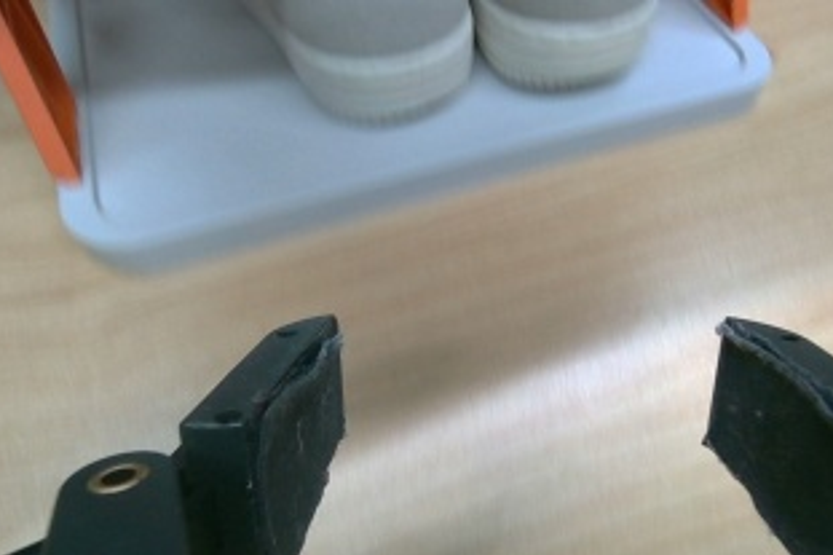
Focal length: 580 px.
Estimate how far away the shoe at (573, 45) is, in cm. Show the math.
Actual size ≈ 5.5 cm
Opposite edges: (480, 45), (644, 45)
Size in the image = 644 - 480 = 164 px
Depth = focal length × actual size / size in the image = 580 × 5.5 / 164 = 19.5 cm
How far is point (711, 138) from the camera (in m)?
0.204
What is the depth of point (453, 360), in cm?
15.7
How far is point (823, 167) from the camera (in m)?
0.199
